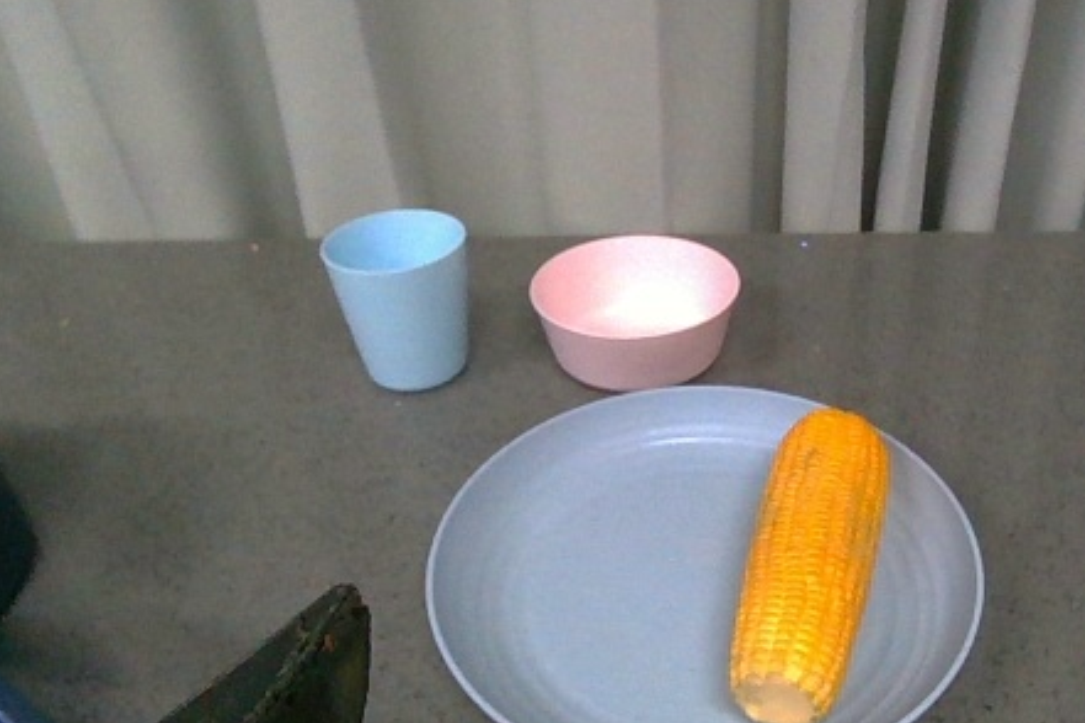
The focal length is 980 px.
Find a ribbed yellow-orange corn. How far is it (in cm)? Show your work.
Location: (822, 505)
Opposite edges: (748, 555), (867, 585)
Span in pixels = √((867 - 748)² + (585 - 555)²) = 123 px
Actual span ≈ 4.7 cm
Depth = focal length · actual span / span in pixels = 980 · 4.7 / 123 = 37.4 cm
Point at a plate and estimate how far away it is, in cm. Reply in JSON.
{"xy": [586, 554], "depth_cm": 43.4}
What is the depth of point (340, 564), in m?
0.44
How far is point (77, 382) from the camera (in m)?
0.56
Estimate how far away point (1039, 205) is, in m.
0.73
